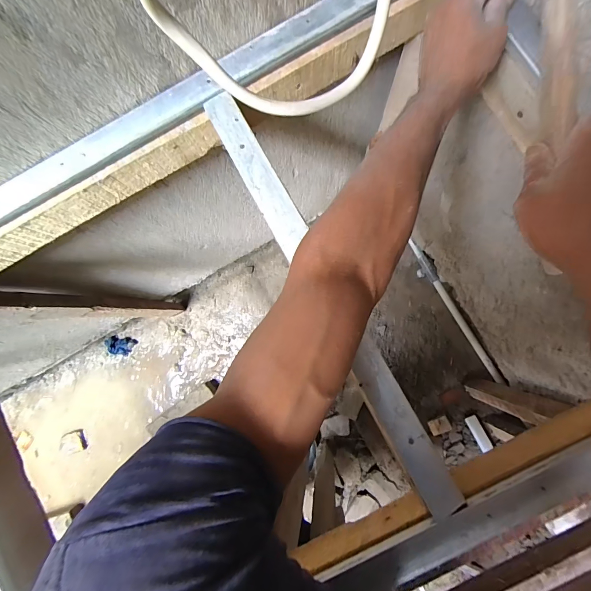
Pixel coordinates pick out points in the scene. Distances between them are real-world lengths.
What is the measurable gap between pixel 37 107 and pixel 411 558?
59.3 centimetres

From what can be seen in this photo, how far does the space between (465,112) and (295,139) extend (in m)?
0.294

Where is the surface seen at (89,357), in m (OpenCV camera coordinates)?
(-0.850, 0.255, 1.369)

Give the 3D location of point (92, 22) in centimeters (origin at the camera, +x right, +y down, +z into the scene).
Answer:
(-18.1, -24.4, 29.6)

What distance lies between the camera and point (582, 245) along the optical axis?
25.8cm

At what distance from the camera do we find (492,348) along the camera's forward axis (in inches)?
36.60

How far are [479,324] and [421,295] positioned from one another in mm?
285

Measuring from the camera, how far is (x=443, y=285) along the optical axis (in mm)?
1049

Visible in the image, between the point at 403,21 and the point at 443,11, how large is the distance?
3.69 inches

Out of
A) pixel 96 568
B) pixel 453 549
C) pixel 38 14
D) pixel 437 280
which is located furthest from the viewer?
pixel 437 280

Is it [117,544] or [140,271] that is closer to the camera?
[117,544]

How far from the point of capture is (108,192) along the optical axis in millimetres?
439

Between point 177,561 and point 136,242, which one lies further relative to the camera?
point 136,242

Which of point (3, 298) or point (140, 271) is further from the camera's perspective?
point (140, 271)

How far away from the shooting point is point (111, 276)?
2.666 ft

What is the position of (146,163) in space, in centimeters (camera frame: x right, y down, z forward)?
(-19.2, -17.0, 42.5)

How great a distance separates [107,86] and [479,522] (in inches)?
23.29

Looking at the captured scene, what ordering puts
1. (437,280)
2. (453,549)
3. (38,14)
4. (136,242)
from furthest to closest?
(437,280), (136,242), (453,549), (38,14)

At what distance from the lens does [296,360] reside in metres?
0.226

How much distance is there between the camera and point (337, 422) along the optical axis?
120.5cm

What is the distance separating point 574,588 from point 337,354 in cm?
39.2

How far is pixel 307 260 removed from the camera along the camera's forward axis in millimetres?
281

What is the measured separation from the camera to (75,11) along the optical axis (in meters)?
0.282
